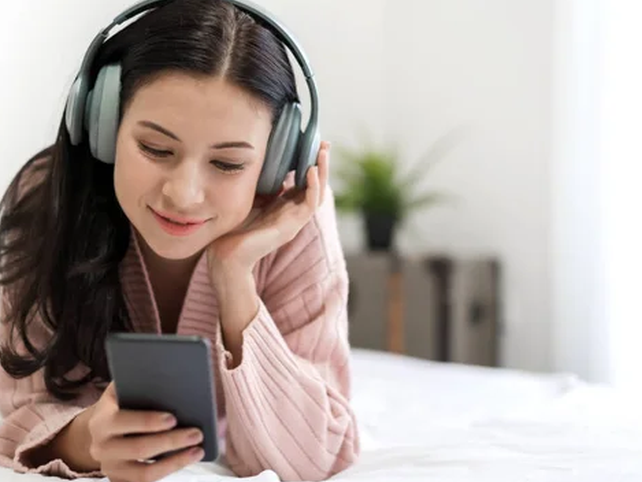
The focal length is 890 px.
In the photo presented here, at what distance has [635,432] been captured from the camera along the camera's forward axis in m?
1.06

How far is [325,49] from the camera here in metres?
2.49

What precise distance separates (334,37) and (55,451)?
183cm

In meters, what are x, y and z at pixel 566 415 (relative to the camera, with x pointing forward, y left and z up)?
(1.20, -0.33, -0.23)

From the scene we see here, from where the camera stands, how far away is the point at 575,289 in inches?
84.7

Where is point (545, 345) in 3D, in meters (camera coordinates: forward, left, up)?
(2.40, -0.60, -0.28)

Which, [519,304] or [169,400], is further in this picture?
[519,304]

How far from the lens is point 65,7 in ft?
4.07

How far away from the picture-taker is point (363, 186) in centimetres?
247

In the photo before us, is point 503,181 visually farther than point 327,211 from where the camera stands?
Yes

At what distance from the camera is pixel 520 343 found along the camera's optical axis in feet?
8.08

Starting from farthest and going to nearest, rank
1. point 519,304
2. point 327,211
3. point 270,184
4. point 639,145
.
point 519,304 → point 639,145 → point 327,211 → point 270,184

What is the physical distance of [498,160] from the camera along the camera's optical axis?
2544 mm

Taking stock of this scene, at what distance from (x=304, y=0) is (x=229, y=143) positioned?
1.46 meters

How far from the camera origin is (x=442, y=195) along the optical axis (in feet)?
8.75

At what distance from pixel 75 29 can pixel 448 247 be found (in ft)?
5.68

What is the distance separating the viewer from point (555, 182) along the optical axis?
2238 millimetres

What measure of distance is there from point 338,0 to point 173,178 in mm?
1798

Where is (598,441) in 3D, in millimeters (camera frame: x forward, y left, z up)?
(1016, -313, -226)

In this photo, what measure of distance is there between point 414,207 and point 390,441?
142 cm

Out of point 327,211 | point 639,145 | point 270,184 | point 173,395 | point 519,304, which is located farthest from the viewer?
point 519,304

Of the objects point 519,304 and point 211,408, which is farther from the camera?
point 519,304

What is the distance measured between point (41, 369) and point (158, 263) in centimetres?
17
